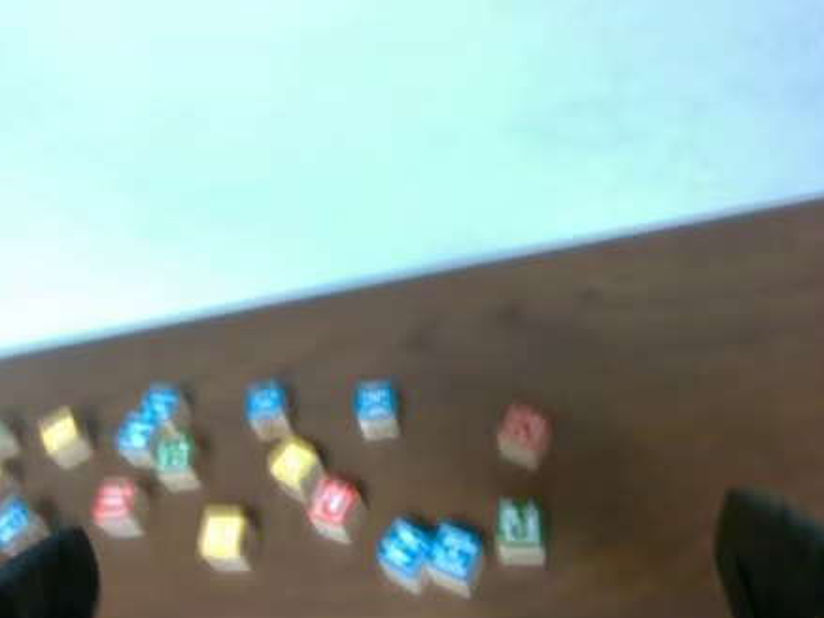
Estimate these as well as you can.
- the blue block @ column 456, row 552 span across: 3.2 centimeters.
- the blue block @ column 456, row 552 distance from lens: 41.4 centimeters.
